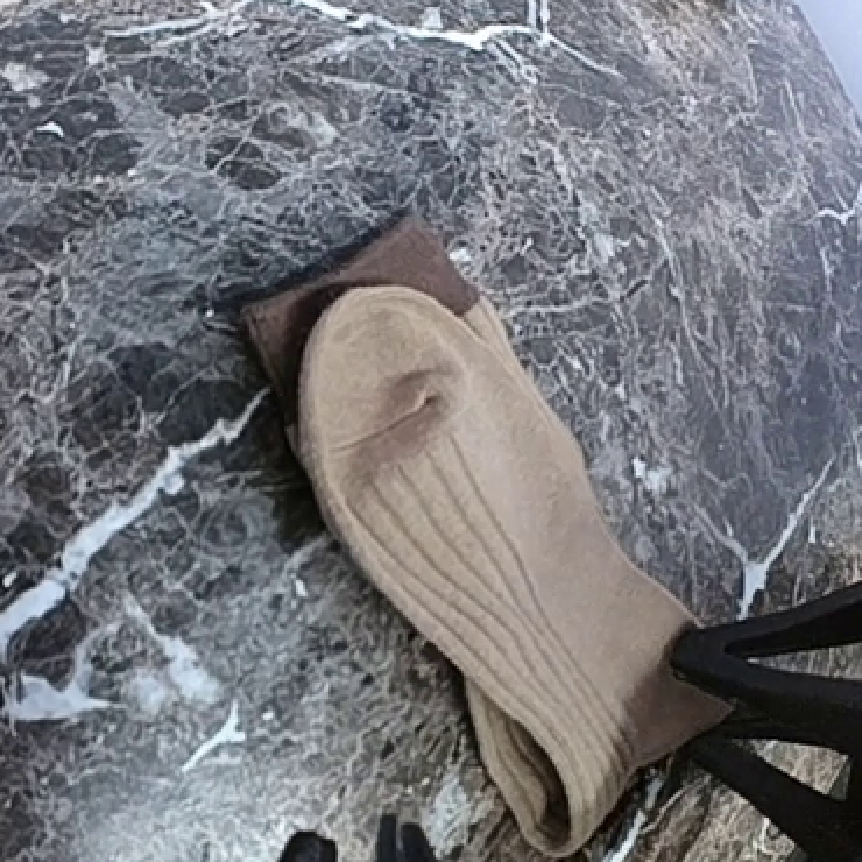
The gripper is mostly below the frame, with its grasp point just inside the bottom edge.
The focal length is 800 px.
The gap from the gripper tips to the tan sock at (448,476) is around 10 centimeters.
